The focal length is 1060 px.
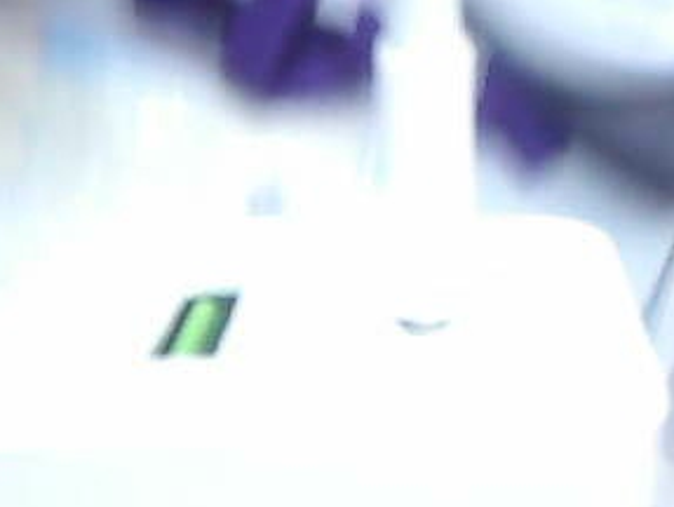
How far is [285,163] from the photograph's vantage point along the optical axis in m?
0.564

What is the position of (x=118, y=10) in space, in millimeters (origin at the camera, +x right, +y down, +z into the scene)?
(-122, -137, 605)

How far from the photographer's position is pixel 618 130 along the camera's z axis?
57.8 cm

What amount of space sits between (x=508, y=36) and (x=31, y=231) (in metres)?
0.262

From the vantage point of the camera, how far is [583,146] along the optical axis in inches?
24.45

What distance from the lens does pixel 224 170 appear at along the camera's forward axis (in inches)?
21.79

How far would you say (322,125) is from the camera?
58.1 cm

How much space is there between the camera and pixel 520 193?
59.6cm

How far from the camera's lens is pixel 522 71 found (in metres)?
0.581

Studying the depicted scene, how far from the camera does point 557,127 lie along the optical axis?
1.962 ft

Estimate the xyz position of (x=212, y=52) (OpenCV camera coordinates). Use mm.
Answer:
(-69, -112, 596)

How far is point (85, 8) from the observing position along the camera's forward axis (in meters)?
0.600

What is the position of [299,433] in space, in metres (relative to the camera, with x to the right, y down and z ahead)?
(-0.002, 0.012, 0.072)

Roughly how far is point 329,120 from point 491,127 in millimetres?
92
